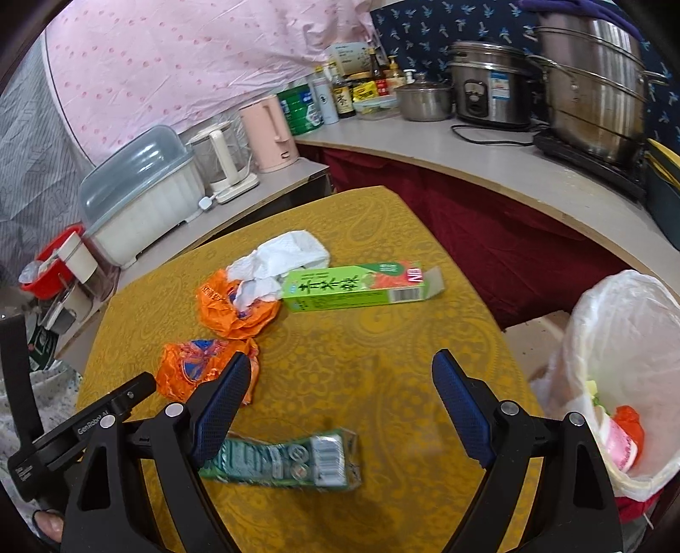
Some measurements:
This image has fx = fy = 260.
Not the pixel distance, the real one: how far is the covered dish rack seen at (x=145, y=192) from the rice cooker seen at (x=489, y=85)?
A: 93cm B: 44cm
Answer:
A
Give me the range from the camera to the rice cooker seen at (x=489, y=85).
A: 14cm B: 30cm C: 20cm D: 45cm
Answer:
D
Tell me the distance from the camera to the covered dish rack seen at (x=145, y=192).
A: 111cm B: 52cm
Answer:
B
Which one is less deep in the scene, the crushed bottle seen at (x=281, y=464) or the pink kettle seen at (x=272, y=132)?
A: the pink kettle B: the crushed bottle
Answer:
B
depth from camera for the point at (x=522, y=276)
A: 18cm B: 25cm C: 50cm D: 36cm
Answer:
C
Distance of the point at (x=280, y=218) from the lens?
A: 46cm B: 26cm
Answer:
A
